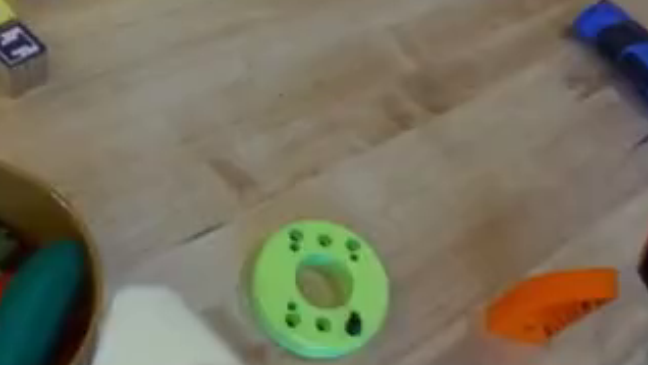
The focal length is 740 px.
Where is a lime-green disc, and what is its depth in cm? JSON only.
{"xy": [318, 278], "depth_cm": 47.6}
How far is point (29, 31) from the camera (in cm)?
47.4
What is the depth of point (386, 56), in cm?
59.9
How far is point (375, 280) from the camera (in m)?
0.470
